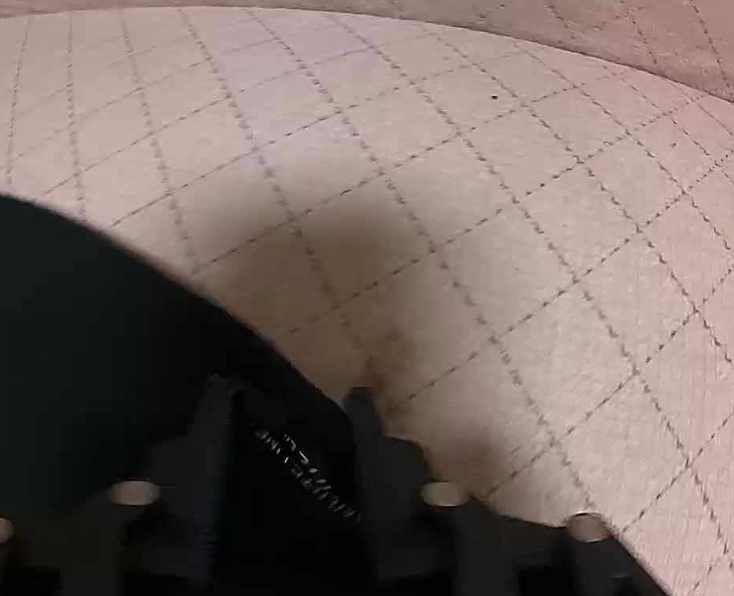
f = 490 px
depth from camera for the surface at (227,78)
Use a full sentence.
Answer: The image puts the surface at (227,78) at a depth of 7.3 in.
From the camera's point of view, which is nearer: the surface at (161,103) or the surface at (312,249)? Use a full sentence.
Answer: From the camera's viewpoint, the closer of the surface at (161,103) and the surface at (312,249) is the surface at (312,249).
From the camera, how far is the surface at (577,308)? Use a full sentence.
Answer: The range from the camera to the surface at (577,308) is 5.4 in.
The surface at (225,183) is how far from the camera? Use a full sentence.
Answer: Along the camera's viewing axis, the surface at (225,183) is 6.2 in out.
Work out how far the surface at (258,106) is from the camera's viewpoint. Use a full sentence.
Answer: The image puts the surface at (258,106) at a depth of 6.9 in.
